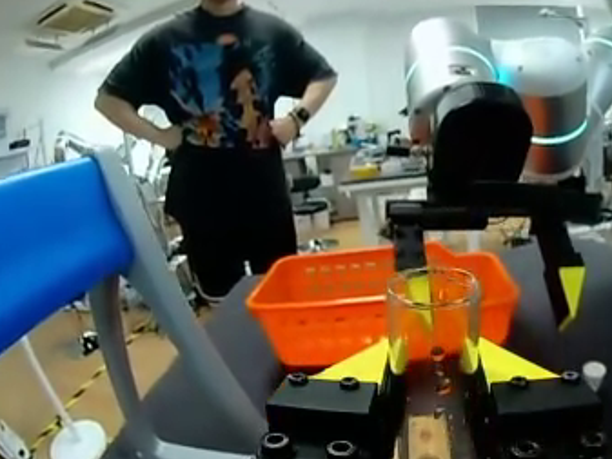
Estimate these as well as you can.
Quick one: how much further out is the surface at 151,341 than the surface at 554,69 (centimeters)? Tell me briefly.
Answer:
About 189.3 cm further away.
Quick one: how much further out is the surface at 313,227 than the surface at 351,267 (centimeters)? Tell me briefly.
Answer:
About 318.9 cm further away.
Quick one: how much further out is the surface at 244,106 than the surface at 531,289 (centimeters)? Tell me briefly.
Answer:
About 52.0 cm further away.
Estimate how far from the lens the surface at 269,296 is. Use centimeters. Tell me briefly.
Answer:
It's 47.5 cm away.
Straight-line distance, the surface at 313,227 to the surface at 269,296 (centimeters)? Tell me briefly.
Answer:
Somewhere around 323.8 cm.
